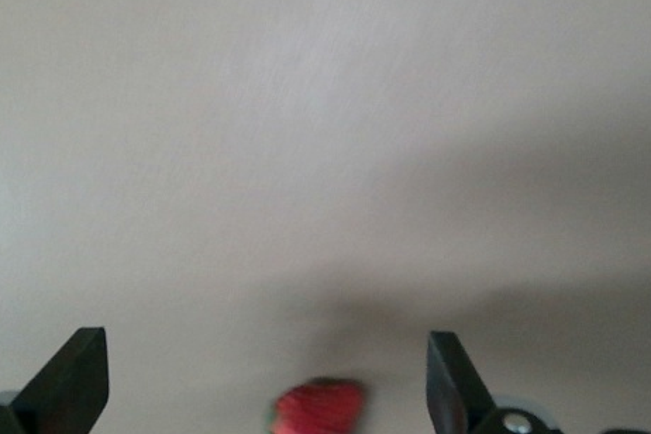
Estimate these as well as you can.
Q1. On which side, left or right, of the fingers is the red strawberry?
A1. right

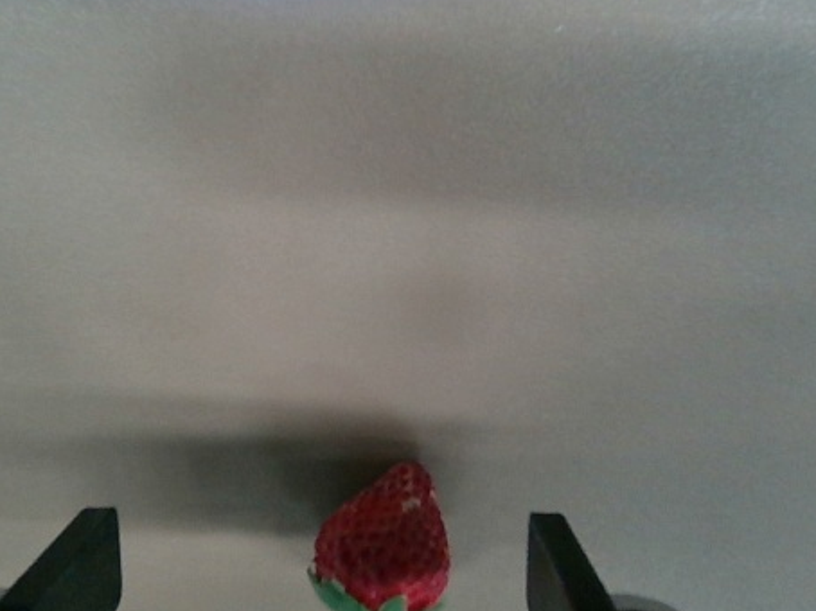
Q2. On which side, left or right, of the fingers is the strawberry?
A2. right

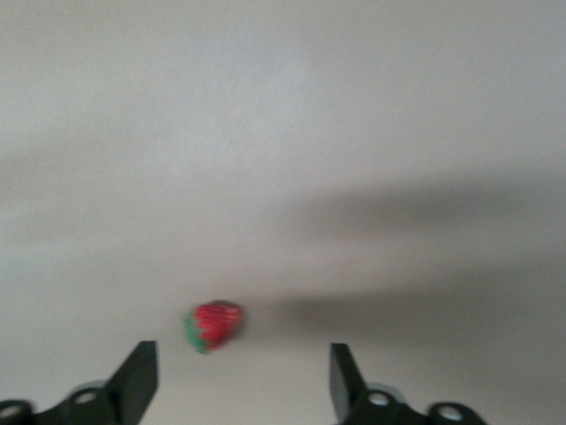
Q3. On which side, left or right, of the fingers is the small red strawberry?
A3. left

